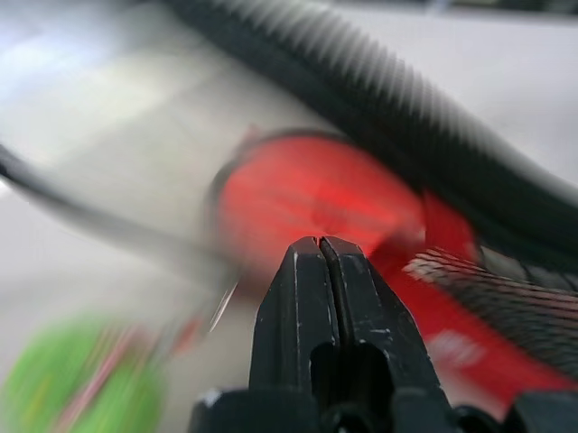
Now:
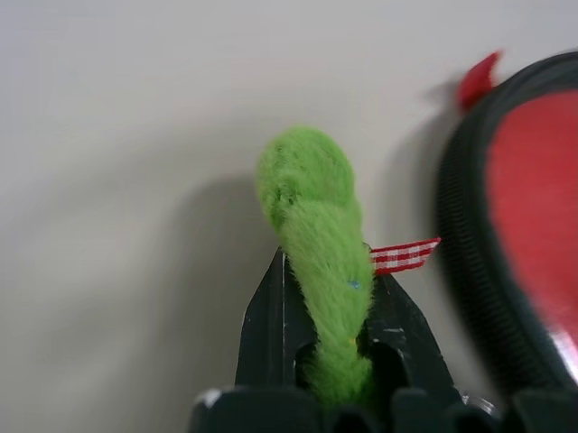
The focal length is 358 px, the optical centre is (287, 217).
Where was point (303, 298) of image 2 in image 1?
on the gripper
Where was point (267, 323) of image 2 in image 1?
on the gripper
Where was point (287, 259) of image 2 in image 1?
on the gripper
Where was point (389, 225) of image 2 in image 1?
out of view
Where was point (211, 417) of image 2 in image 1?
on the gripper
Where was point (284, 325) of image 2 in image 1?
on the gripper
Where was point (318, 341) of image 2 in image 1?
moved
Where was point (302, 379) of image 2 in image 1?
on the gripper
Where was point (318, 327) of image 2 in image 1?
moved
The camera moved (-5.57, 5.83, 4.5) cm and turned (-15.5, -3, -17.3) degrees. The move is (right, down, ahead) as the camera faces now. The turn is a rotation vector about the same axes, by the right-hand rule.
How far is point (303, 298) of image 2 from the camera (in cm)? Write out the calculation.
In image 1: it moves with the camera, so can't triangulate
Depth by eye ≈ 6.6 cm
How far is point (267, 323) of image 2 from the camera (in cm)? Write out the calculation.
In image 1: it moves with the camera, so can't triangulate
Depth by eye ≈ 6.4 cm
